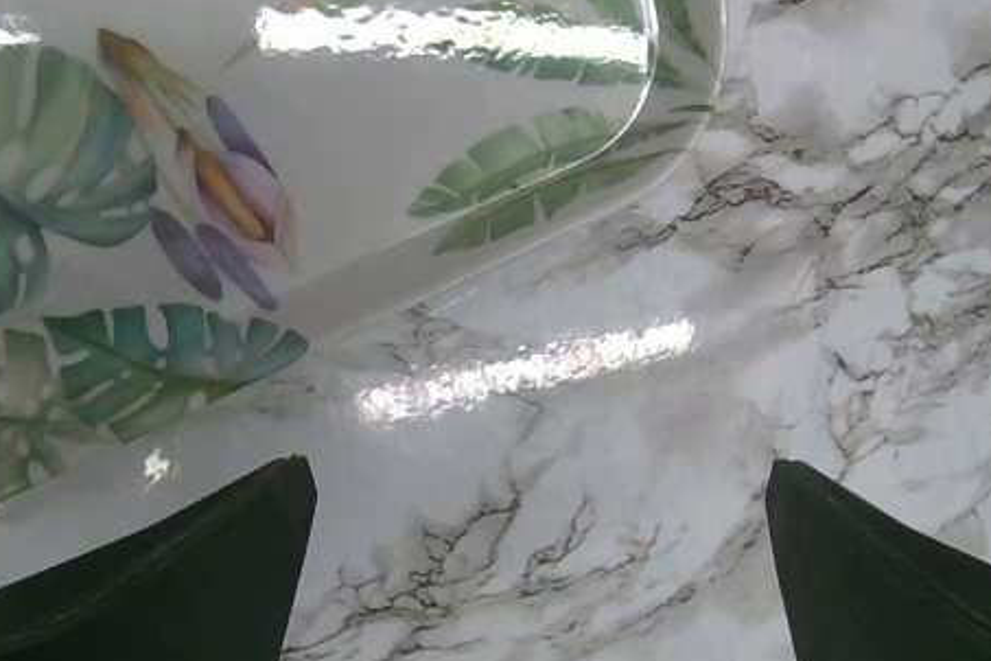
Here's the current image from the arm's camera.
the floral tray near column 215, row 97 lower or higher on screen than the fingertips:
higher
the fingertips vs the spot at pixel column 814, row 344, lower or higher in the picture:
lower
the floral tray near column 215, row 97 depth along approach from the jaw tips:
3.1 inches
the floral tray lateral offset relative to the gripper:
2.7 inches to the left
